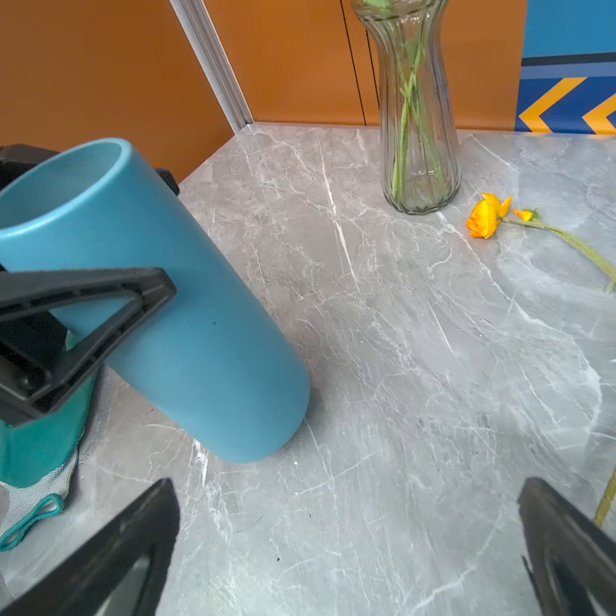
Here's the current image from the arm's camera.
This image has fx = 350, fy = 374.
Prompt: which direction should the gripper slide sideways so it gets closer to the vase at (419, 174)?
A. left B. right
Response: B

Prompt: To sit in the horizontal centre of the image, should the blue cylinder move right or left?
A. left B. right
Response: B

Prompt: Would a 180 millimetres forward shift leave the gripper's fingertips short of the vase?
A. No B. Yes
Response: B

